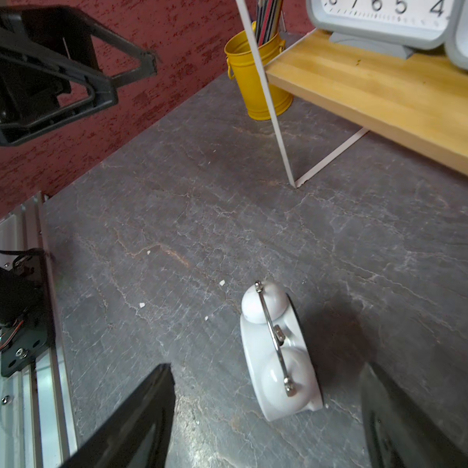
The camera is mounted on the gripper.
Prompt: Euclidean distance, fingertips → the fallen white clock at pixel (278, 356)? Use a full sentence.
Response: The distance separating the fallen white clock at pixel (278, 356) from the fingertips is 3.3 inches.

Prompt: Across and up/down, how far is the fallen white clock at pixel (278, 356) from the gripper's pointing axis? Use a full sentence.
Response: The alignment correction needed for the fallen white clock at pixel (278, 356) in the tool frame is 0.4 inches right and 2.3 inches down.

